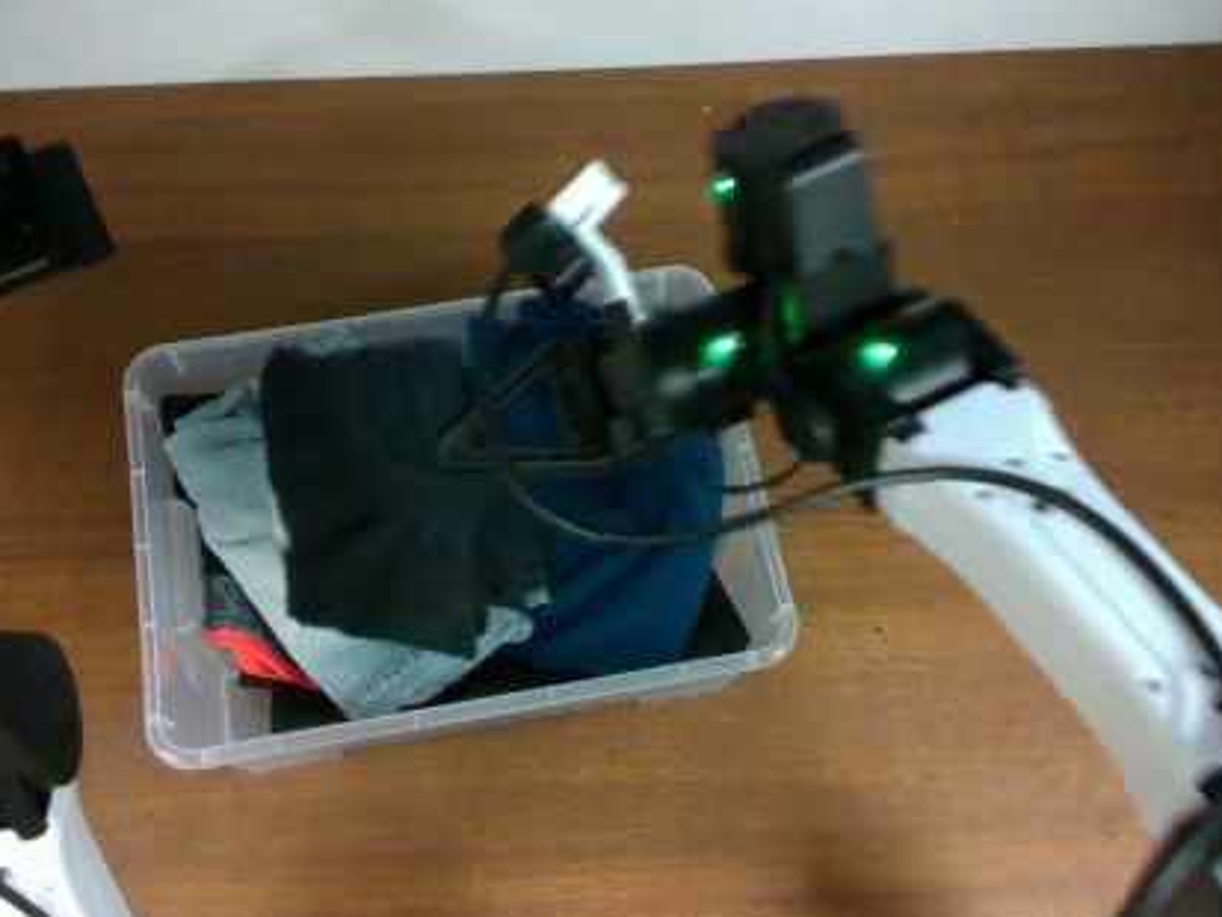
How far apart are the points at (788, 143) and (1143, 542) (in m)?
0.215
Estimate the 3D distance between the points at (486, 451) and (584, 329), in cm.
7.1
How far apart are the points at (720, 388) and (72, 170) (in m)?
0.362
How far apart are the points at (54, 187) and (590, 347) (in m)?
0.302
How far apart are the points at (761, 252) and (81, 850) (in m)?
0.406
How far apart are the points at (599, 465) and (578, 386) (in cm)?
3.9
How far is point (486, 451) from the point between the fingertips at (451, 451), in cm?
1.8
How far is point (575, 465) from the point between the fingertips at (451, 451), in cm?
6.0
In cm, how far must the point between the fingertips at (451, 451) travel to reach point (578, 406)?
6.3
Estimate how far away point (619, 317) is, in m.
0.583
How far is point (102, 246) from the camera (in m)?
0.696
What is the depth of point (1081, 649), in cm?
47.7
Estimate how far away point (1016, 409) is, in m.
0.526
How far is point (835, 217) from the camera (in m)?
0.562
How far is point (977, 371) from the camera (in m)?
0.539
